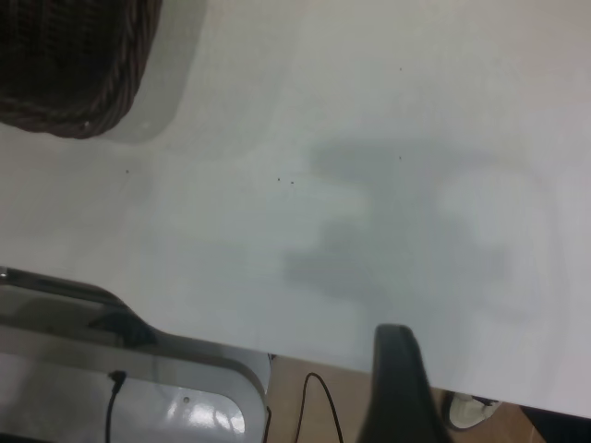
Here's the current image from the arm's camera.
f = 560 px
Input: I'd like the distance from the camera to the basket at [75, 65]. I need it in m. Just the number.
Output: 0.379
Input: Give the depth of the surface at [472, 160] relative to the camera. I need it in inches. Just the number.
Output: 15.6
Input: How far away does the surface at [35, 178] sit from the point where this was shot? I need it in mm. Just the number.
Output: 401
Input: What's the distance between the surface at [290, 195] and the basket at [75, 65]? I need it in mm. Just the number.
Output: 168
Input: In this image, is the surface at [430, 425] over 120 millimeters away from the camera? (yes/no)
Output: no
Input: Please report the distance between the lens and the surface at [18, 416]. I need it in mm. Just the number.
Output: 731
